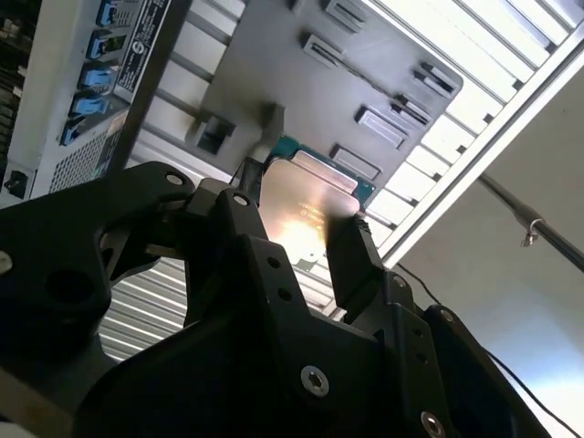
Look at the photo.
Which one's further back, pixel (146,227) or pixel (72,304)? pixel (146,227)
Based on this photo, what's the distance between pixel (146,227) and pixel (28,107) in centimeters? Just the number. 16.4
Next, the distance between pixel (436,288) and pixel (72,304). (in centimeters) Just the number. 173.9
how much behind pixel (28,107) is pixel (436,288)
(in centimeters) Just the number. 142.5
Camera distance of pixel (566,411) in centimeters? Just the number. 220.7
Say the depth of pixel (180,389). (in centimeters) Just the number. 6.0
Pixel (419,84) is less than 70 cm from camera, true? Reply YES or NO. YES
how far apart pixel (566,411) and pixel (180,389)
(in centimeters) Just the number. 298.4
